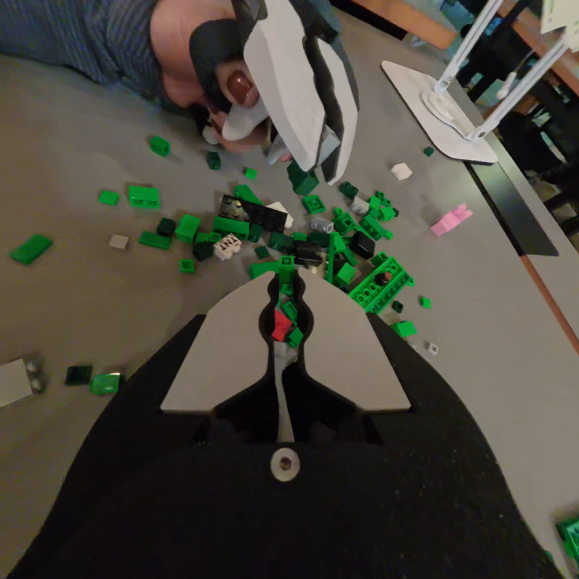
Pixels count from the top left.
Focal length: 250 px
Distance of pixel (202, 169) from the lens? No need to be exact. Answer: Pixel (202, 169) sits about 19 centimeters away.
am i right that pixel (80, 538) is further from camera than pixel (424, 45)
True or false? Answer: False
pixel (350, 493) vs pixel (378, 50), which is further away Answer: Probably pixel (378, 50).
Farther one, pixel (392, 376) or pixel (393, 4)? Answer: The more distant is pixel (393, 4).
